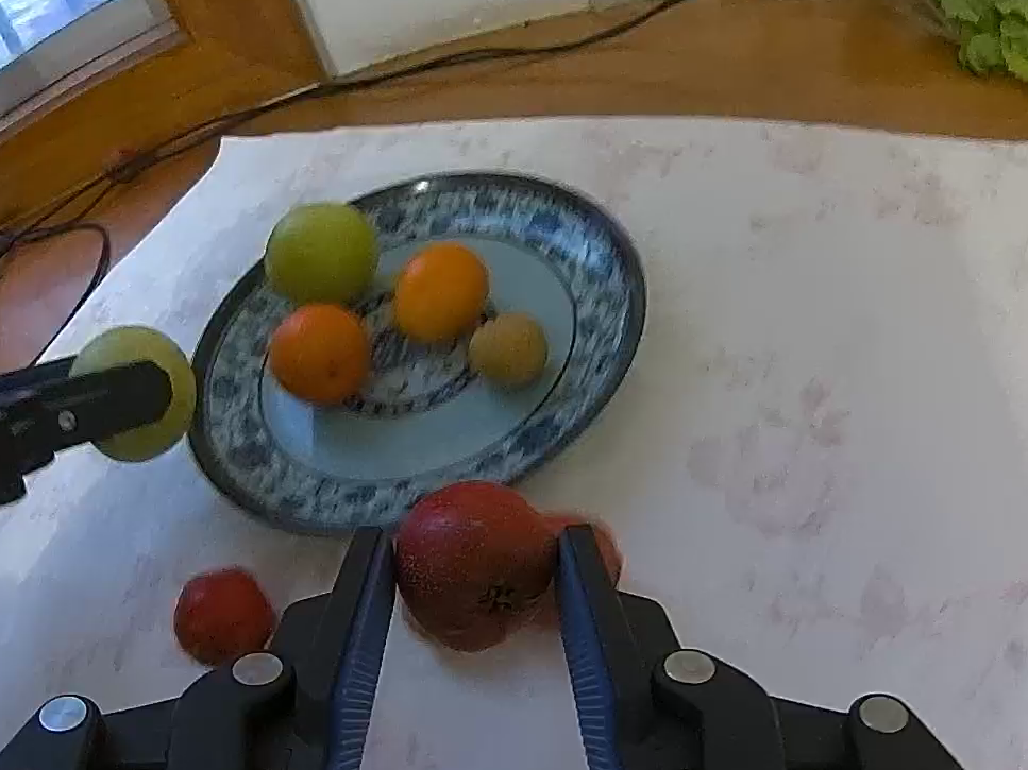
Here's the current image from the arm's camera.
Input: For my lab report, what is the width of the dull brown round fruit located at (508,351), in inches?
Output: 0.9 in
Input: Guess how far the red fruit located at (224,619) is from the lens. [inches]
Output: 6.4 in
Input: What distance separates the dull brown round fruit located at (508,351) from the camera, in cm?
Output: 20.3 cm
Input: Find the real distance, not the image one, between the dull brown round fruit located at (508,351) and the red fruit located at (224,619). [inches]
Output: 4.6 in
